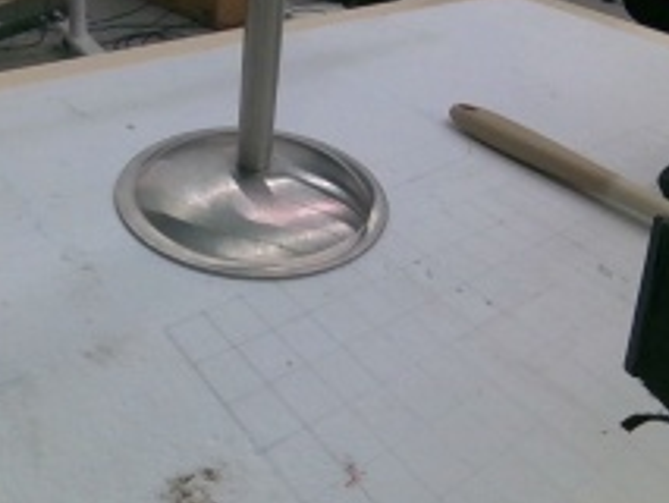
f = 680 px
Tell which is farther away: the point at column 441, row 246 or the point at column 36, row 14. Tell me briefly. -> Probably the point at column 36, row 14.
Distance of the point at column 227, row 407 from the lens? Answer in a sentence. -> I'd say 26.1 cm.
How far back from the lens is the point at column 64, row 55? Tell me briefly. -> 197.7 cm.
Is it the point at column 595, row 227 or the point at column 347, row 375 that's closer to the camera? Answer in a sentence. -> The point at column 347, row 375 is the nearer one.
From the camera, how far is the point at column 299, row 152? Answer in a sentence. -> It's 41.3 cm away.
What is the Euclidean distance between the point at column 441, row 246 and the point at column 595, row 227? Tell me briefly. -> Approximately 9.5 cm.
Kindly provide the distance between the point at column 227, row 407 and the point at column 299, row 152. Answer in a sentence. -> My estimate is 19.4 cm.
